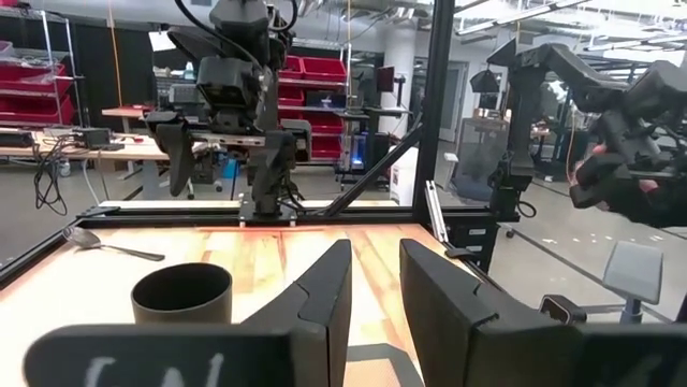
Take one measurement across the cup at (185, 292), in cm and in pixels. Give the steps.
Real span ≈ 7.7 cm
Edges: (131, 292), (231, 292)
Span in pixels = 231 − 131 = 100 px
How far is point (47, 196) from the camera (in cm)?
207.5
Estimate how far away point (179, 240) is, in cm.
67.2
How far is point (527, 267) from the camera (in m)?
2.675
